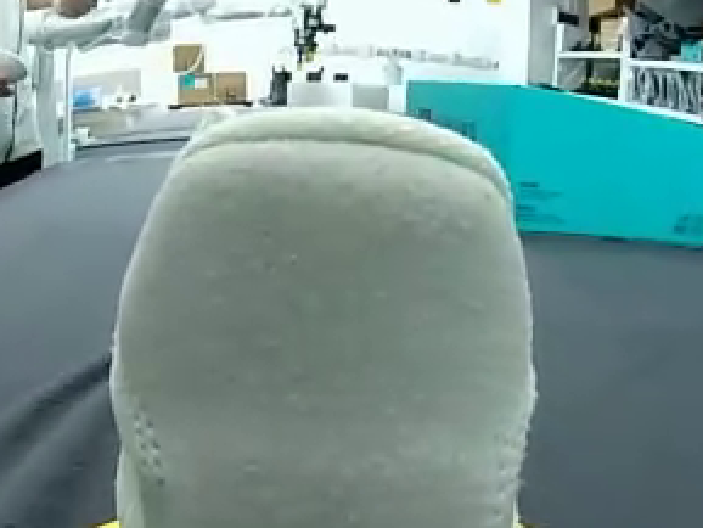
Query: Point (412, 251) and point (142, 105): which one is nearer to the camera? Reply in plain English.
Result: That would be point (412, 251).
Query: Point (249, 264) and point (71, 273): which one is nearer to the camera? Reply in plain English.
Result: That would be point (249, 264).
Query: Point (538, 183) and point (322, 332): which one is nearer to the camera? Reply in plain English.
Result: That would be point (322, 332).
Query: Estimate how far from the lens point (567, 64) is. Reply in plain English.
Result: Somewhere near 4459 mm.
